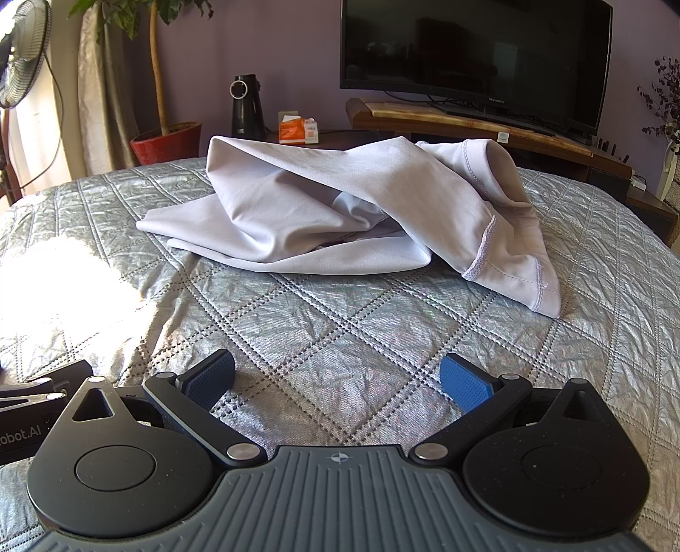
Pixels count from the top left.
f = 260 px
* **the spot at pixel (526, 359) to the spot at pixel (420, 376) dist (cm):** 6.4
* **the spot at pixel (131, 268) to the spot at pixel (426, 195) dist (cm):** 22.0
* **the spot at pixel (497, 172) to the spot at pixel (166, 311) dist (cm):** 23.8
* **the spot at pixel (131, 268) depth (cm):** 19.2
